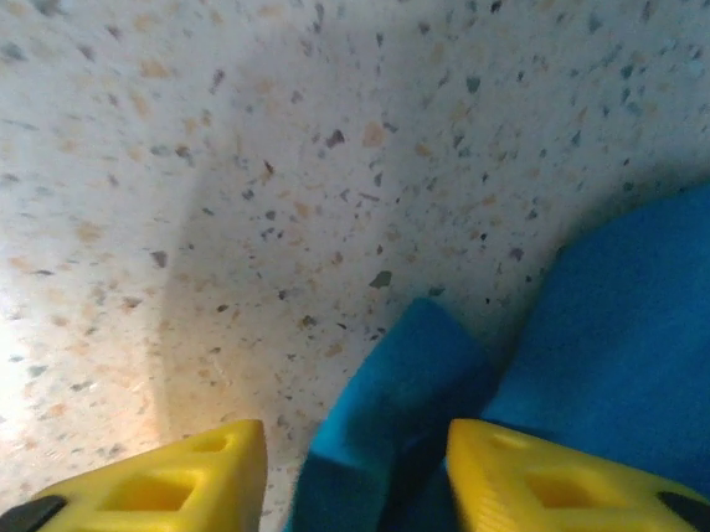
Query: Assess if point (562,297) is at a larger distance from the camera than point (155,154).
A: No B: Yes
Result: B
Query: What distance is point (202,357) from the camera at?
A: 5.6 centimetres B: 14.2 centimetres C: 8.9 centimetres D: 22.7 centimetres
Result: C
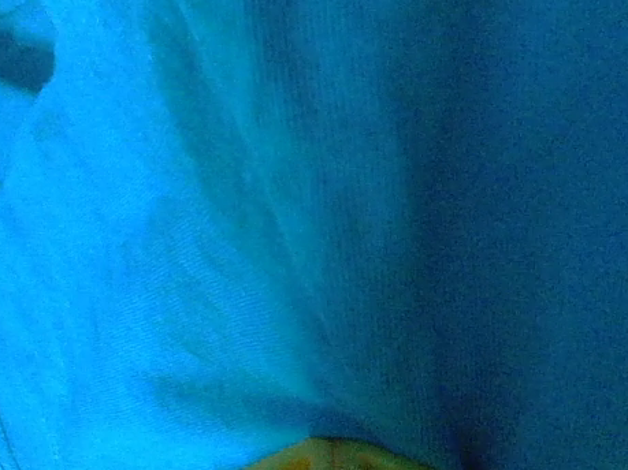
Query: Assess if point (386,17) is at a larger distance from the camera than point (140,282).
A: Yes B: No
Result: B
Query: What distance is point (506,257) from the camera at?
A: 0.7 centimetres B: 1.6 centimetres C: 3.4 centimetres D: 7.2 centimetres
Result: D
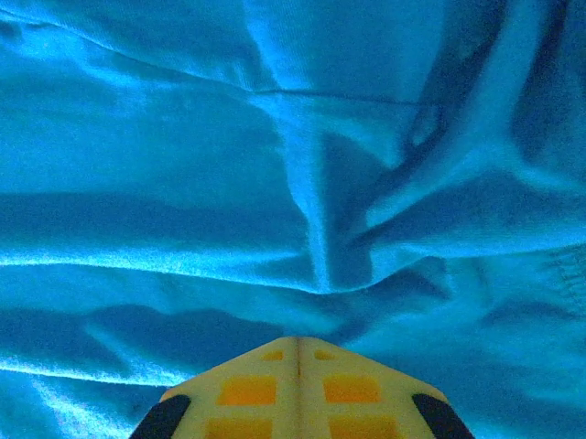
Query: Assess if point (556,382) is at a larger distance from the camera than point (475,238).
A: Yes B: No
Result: A
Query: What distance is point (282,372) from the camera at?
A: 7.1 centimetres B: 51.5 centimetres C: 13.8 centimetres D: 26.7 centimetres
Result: A
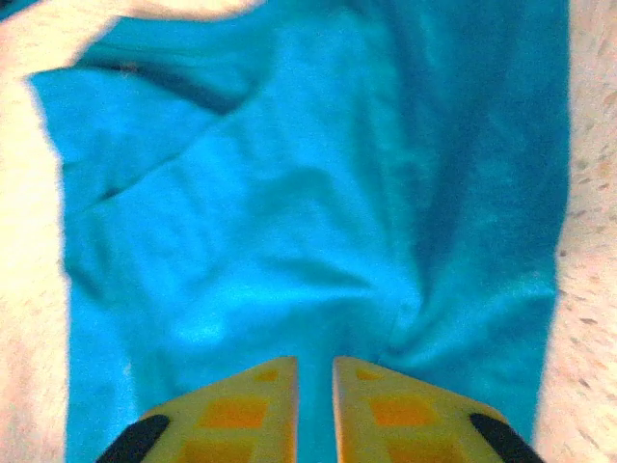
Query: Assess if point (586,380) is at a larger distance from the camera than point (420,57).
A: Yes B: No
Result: B
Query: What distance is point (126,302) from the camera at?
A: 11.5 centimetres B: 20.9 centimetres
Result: B
